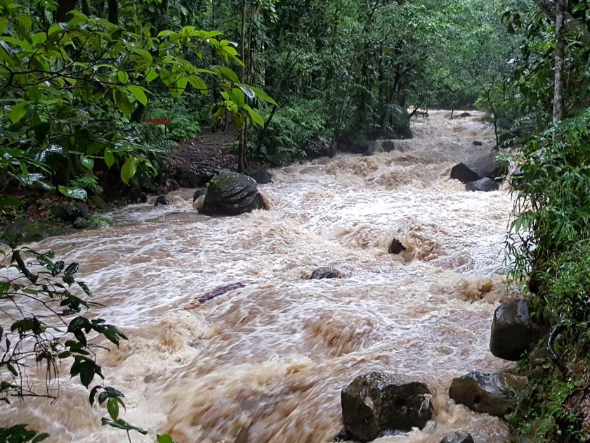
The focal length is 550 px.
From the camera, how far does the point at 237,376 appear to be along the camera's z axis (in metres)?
4.59

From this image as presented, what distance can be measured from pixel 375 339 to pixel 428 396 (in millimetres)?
1262

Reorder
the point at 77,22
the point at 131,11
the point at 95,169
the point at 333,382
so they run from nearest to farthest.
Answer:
the point at 77,22, the point at 131,11, the point at 333,382, the point at 95,169

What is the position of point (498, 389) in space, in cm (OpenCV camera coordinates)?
(134, 111, 352)

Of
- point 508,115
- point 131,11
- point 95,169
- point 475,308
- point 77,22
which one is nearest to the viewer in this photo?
point 77,22

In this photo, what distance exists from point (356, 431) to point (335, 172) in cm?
1104

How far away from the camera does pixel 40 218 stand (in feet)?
32.1

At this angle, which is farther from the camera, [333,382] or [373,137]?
[373,137]

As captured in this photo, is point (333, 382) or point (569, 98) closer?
point (333, 382)

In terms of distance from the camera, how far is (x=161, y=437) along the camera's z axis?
1179 mm

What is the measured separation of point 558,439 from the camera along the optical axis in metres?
2.63

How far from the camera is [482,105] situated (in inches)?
687

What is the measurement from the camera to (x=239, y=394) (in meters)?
4.30

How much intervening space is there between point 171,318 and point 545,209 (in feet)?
12.5

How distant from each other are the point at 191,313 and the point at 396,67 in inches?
597

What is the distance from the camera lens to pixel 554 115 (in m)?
5.78

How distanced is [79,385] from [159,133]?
7383 millimetres

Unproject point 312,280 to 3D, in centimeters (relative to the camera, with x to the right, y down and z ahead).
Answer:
(23, 73, 678)

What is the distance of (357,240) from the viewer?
8.62m

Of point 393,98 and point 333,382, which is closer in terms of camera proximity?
point 333,382

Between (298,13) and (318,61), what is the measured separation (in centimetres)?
203

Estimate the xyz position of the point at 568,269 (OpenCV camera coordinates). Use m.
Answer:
(2.00, 0.35, 3.88)

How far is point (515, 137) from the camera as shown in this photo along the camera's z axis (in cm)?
1377
